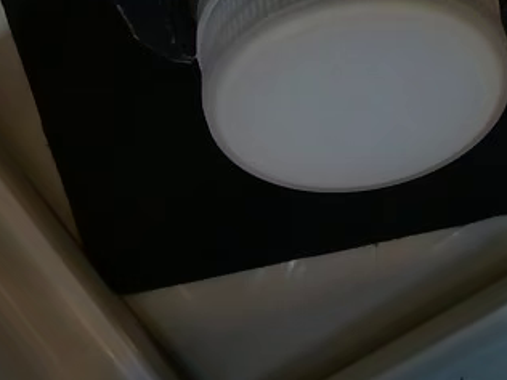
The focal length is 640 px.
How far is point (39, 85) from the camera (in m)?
0.711
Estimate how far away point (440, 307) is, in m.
0.664
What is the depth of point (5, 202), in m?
0.669
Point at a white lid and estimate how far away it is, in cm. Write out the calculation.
Position in the image: (355, 52)
Opposite edges: (200, 57), (499, 22)
Size in pixels = √((499 − 200)² + (57 − 22)²) = 301 px
True size ≈ 3.1 cm
Depth = focal length × true size / size in pixels = 640 × 3.1 / 301 = 6.6 cm
